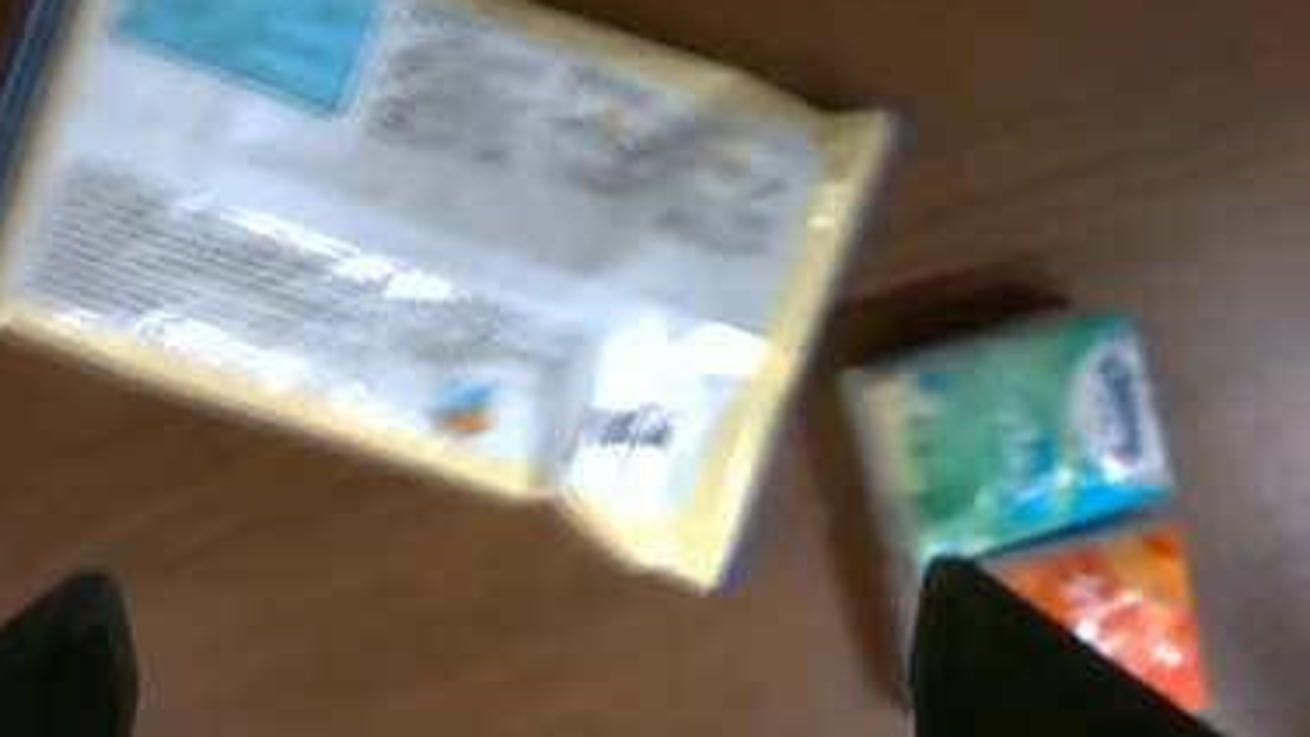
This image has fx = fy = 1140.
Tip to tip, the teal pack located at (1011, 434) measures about 3 inches.
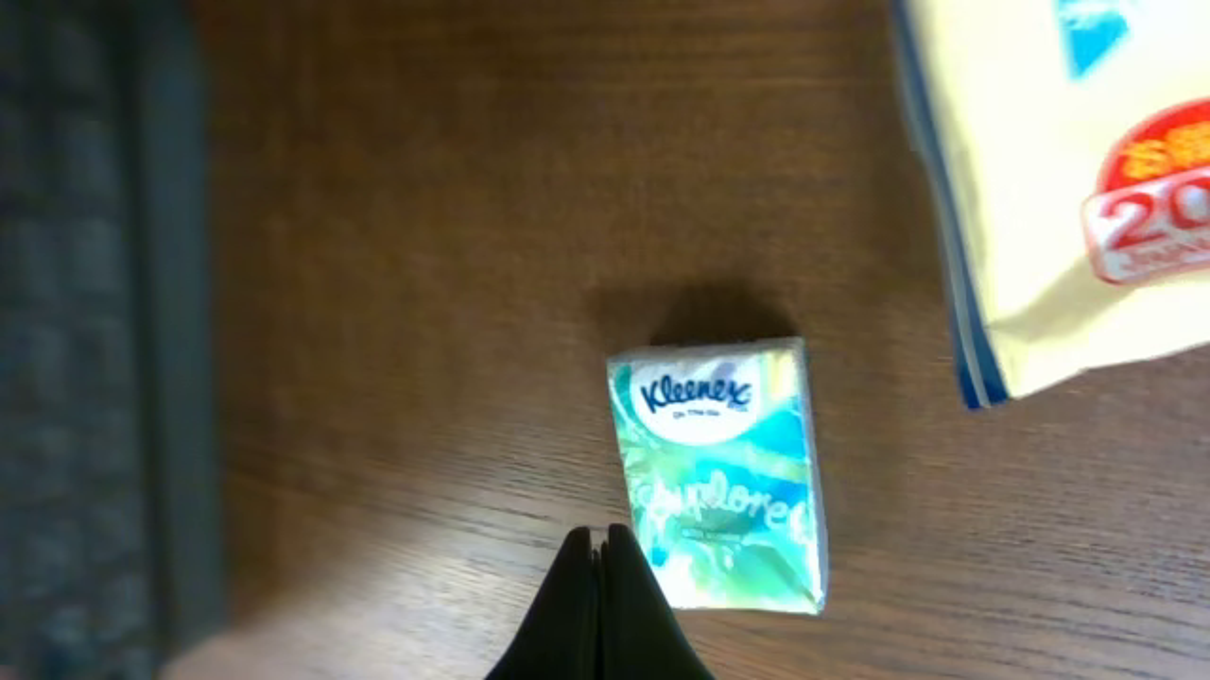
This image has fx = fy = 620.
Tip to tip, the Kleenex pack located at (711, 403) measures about 3 inches.
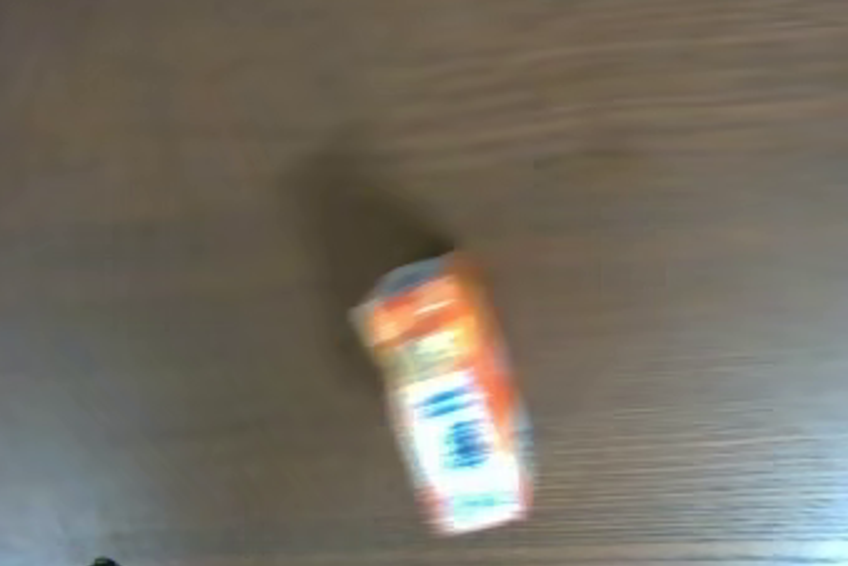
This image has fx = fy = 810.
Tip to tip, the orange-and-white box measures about 3 inches.
